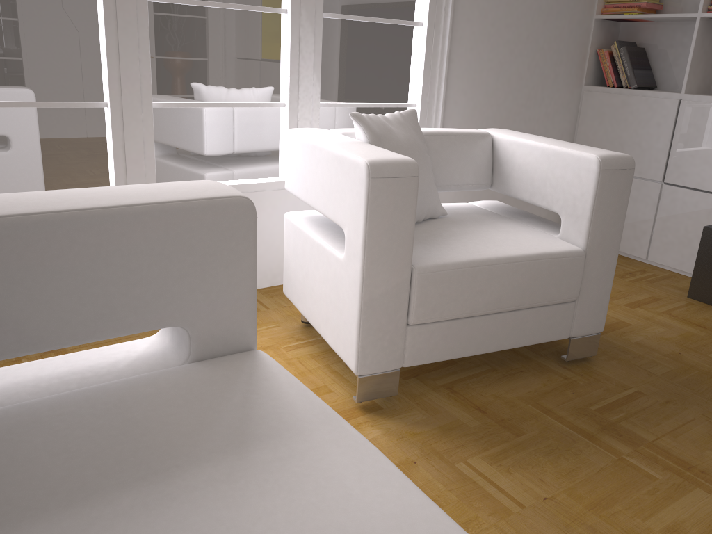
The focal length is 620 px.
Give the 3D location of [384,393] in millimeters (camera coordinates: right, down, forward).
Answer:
(98, 472, 2090)

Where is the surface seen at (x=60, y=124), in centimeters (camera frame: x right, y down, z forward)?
(-115, -50, 240)

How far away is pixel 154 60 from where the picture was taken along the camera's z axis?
2522mm

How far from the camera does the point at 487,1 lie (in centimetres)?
337

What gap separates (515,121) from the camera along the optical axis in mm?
3756

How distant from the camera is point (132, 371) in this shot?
48.9 inches

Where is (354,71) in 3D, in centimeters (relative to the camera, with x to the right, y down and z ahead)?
(-1, -91, 308)

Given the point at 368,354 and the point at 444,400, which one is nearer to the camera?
the point at 368,354

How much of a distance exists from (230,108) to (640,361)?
2.06 meters

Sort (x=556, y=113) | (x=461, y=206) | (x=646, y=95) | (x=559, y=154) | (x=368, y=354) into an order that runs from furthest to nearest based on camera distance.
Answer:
(x=556, y=113) > (x=646, y=95) > (x=461, y=206) > (x=559, y=154) > (x=368, y=354)

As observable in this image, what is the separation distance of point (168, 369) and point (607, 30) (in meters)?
3.79

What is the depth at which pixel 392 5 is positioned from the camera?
3.09 meters

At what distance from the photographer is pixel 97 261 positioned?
111cm

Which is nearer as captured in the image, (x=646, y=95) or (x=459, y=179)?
(x=459, y=179)

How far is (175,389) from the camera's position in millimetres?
1147

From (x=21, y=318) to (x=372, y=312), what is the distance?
1096mm

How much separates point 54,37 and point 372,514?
2.18 meters

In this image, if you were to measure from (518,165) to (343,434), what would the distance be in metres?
1.82

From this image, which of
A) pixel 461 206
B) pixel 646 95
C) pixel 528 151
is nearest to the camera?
pixel 528 151

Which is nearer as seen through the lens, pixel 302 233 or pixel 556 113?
pixel 302 233

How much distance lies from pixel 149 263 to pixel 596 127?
3.50m

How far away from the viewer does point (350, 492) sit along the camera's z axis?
2.94 ft

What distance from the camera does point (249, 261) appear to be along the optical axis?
1283 mm
